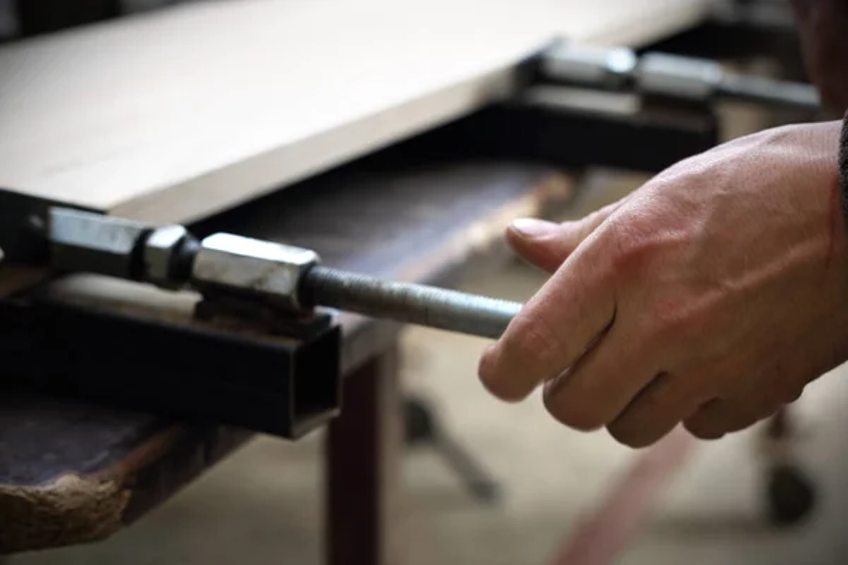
Q: Give an estimate of the distance between the hex nut at pixel (253,269) and the metal threaded rod at pixel (407,302). Measure in metres. Tell me briefly.
A: It comes to 0.050m.
Q: What depth does the camera see the metal threaded rod at pixel (407,302) at? Measure in metres. Tell me briefly.
A: That's 0.538m.
Q: Find the distance between the hex nut at pixel (253,269) and the camera. Measure in metres. Tell me briefly.
A: Roughly 0.539m from the viewpoint.
Q: How far away from the viewer does pixel (239,305) sit? Measure in metres. Tell me briefly.
A: Roughly 0.549m.
Q: Measure how far pixel (115,252) and pixel (20,456) are from each other. Measure in metres. Tell me briefly.
A: That's roughly 0.073m.
Q: What is the distance between pixel (239,305) and pixel (324,125), measured point to point? Measure in metres. Tell me briefly.
A: It comes to 0.116m.
Q: How far away does pixel (115,252) sit from the point where this was shot? Measure in metres. Tell me briefly.
A: Its depth is about 0.544m.
